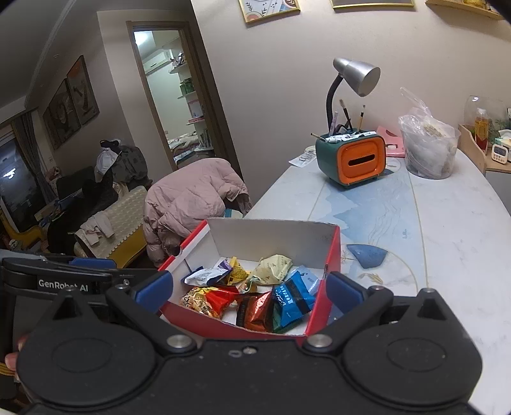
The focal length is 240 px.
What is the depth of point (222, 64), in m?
1.110
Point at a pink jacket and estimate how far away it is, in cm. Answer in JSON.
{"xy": [187, 196], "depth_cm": 109.2}
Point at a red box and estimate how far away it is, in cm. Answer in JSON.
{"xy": [313, 244], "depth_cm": 41.7}
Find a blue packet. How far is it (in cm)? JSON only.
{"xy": [293, 300], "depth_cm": 34.0}
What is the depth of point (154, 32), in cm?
223.3
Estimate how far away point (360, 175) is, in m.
0.651
